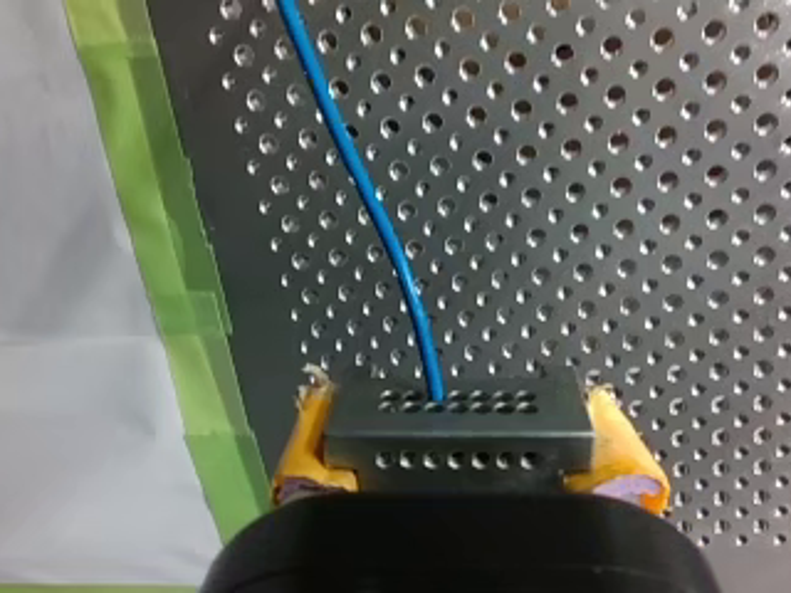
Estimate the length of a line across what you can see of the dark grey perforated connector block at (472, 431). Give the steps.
Actual span ~ 4.2 cm
Endpoints: (325, 431), (592, 431)
Apparent span = 592 - 325 = 267 px
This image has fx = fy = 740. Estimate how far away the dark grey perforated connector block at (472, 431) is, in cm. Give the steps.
Depth = focal length * actual span / apparent span = 740 * 4.2 / 267 = 11.6 cm
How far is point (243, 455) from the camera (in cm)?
44.2
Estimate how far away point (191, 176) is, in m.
0.365
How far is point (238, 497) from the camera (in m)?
0.459
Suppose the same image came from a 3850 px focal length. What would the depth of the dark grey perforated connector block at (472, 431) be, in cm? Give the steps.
Depth = focal length * actual span / apparent span = 3850 * 4.2 / 267 = 60.6 cm
